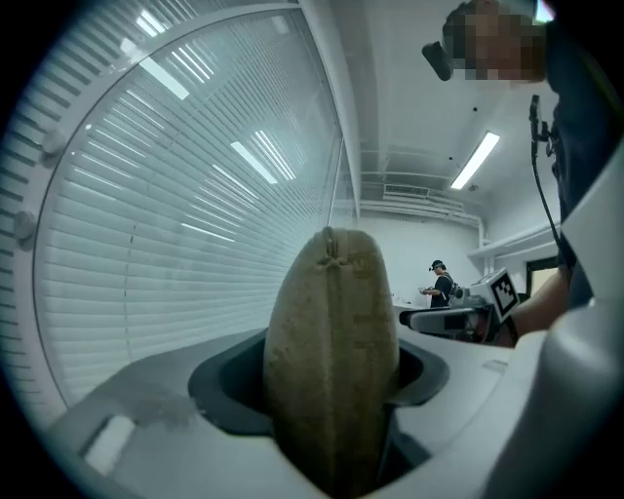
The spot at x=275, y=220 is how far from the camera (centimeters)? 50.9
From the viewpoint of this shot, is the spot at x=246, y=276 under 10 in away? no
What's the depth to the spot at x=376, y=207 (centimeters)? 296.4
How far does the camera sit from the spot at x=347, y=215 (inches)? 70.9
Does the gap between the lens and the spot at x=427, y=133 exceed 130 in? no
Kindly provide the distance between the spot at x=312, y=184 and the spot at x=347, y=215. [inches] 44.4
